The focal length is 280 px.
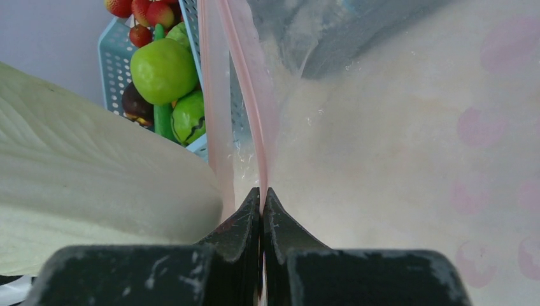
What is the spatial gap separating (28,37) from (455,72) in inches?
27.35

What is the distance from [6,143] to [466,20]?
1.070ft

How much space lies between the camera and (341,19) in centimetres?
25.2

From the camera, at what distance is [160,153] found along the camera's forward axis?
122 millimetres

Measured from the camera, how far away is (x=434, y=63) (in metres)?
0.256

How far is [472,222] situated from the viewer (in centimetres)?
22.9

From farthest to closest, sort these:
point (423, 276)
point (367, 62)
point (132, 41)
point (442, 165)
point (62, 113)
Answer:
point (132, 41) → point (367, 62) → point (442, 165) → point (62, 113) → point (423, 276)

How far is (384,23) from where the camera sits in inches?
11.22

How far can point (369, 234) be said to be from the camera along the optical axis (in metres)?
0.275

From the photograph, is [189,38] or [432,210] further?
[189,38]

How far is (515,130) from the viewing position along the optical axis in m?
0.219

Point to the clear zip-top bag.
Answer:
(382, 127)

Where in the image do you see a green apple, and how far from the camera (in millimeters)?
(163,69), 310 millimeters

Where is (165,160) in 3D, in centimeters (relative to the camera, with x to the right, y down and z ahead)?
(-4.6, 0.2, 12.2)

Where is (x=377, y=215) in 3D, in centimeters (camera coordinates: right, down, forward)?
(10.7, 6.0, 27.2)

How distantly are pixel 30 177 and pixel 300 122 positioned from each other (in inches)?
10.72

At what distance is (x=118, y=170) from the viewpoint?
106 millimetres

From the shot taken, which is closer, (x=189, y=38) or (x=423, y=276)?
(x=423, y=276)

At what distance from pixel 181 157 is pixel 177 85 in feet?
0.724
